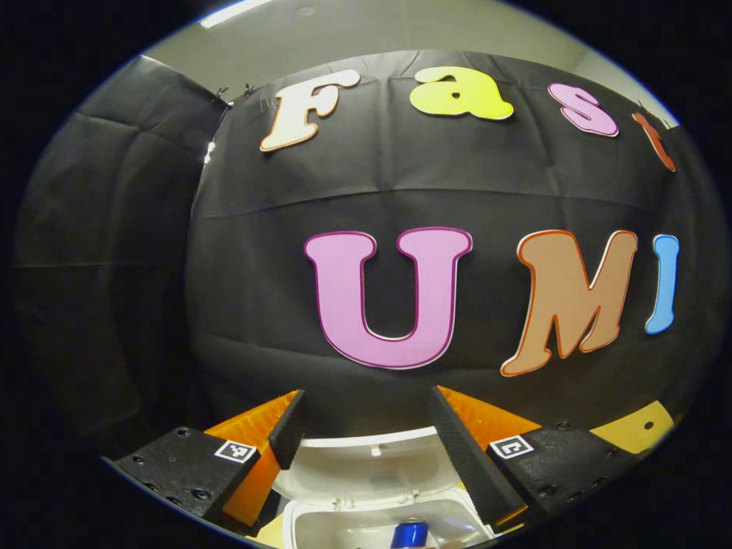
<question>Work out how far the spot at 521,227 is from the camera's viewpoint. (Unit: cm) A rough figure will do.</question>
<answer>Roughly 33 cm</answer>
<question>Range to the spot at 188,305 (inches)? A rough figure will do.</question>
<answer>Roughly 22 in</answer>
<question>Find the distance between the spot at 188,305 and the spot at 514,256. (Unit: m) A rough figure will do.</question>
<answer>Roughly 0.79 m</answer>
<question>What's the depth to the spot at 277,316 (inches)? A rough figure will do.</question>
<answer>Roughly 19 in</answer>
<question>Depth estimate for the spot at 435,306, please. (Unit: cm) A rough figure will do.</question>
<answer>Roughly 38 cm</answer>
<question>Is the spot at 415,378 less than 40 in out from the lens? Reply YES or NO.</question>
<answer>YES</answer>
